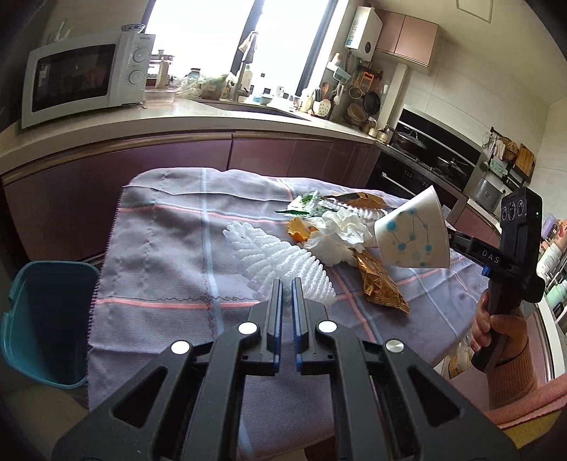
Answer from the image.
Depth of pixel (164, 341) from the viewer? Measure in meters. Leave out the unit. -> 0.147
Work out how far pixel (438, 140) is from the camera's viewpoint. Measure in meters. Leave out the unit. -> 1.545
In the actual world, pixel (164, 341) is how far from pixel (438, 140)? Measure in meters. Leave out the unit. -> 2.277
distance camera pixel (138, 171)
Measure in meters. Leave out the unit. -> 0.462
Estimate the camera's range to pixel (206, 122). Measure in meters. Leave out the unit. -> 0.540
